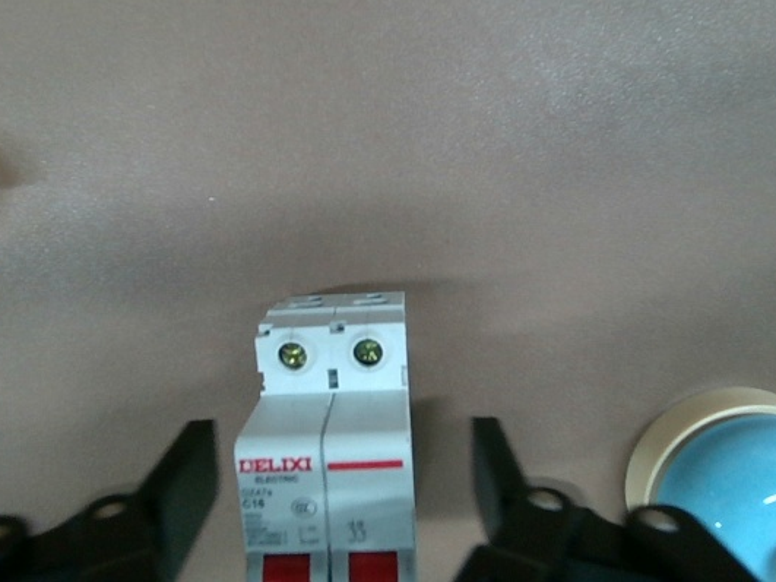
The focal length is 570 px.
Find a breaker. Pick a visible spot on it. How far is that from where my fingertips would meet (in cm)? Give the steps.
Where the fingertips would meet: pixel (343, 439), depth ≈ 16.4 cm
Breaker: pixel (323, 451), depth ≈ 11.3 cm
Forward = object depth − fingertip depth = 11.3 − 16.4 = -5.1 cm
Right of the fingertips ≈ -0.1 cm
Down from the fingertips ≈ -1.6 cm
Straight-line distance = √(forward² + right² + down²) = √((-5.1)² + (-0.1)² + (-1.6)²) = 5.3 cm
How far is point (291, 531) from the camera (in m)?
0.114
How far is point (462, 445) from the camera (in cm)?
18.0
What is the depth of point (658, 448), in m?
0.167
